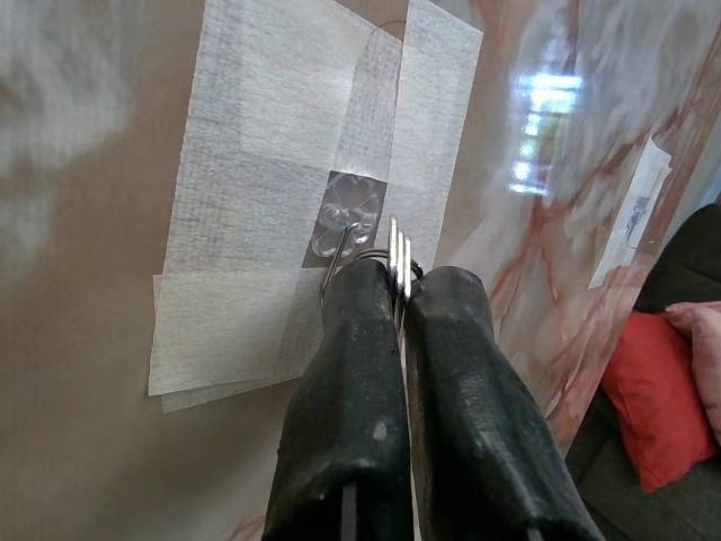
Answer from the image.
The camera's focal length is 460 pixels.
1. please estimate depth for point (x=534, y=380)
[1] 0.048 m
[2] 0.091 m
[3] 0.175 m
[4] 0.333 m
4
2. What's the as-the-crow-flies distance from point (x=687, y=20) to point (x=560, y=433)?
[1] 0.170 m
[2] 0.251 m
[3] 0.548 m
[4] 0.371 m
4
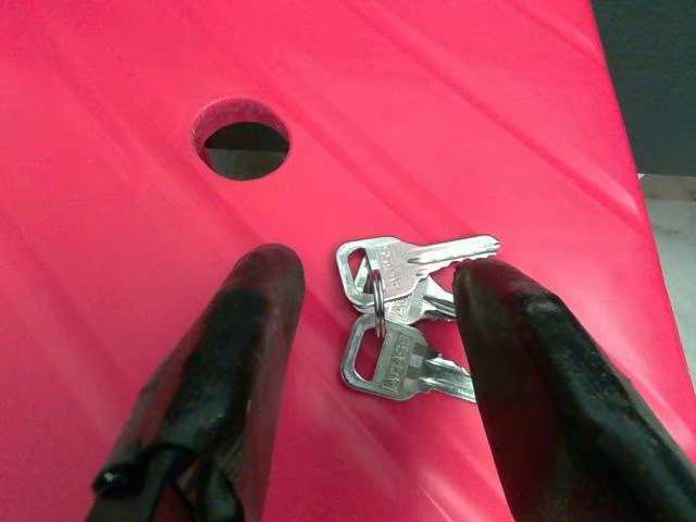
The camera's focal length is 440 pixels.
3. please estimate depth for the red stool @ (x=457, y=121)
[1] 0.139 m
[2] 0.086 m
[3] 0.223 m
1
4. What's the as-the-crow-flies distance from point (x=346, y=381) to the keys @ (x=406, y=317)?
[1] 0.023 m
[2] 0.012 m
1
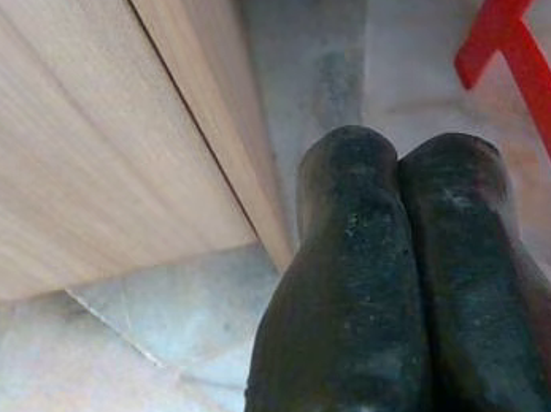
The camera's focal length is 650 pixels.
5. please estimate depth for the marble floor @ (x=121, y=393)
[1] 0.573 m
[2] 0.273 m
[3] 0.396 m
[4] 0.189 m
1
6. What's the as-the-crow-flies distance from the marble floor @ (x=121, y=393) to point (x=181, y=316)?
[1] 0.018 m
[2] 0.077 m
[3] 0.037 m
2
